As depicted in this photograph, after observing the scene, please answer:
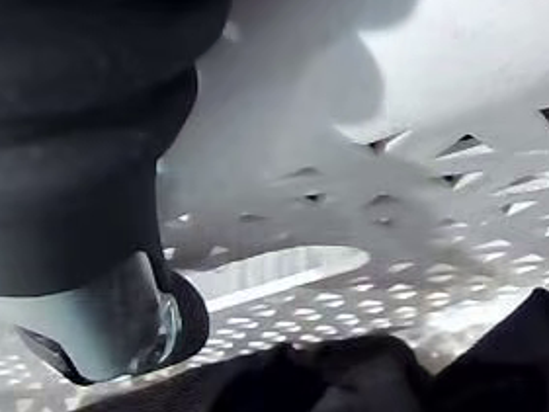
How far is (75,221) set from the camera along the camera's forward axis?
68 millimetres

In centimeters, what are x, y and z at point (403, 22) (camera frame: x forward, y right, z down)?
(6.7, 1.5, -2.1)

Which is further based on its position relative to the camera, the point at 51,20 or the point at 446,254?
the point at 446,254

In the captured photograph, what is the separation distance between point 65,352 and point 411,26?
71mm

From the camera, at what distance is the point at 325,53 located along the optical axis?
0.072m

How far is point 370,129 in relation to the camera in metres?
0.077

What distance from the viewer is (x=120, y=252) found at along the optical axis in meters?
0.078

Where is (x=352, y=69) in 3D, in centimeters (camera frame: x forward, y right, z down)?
(7.2, 1.0, -1.7)

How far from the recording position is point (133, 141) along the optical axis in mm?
63

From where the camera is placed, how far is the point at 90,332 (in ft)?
0.293

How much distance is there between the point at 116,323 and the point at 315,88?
0.151ft

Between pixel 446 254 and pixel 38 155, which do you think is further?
pixel 446 254

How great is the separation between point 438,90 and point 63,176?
0.144ft

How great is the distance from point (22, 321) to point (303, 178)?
0.045 m

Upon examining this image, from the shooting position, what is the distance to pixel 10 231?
66 mm

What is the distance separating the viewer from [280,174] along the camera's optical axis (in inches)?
3.43

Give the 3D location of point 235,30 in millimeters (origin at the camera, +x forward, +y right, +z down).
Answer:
(76, -5, -23)

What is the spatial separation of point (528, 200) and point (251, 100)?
0.052 metres

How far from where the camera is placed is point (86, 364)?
0.099 meters
